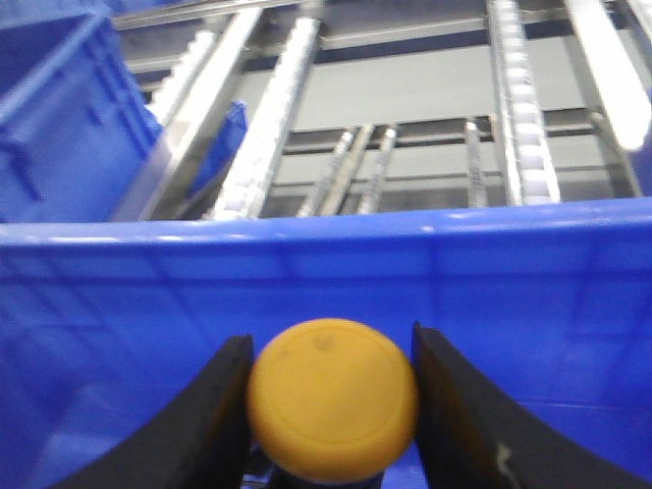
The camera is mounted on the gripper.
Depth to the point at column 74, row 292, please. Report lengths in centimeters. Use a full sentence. From where the picture was taken, the point at column 74, row 292 is about 29.3 centimeters away.
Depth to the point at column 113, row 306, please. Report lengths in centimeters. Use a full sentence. From where the picture was taken, the point at column 113, row 306 is about 29.7 centimeters away.
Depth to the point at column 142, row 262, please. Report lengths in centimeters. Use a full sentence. From where the picture was taken, the point at column 142, row 262 is about 26.0 centimeters away.
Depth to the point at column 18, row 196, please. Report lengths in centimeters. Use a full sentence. From where the picture was taken, the point at column 18, row 196 is about 41.0 centimeters away.
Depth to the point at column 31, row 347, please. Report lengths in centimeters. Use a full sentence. From where the picture was taken, the point at column 31, row 347 is about 33.6 centimeters away.
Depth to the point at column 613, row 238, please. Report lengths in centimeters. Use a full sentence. From where the picture was taken, the point at column 613, row 238 is about 20.6 centimeters away.
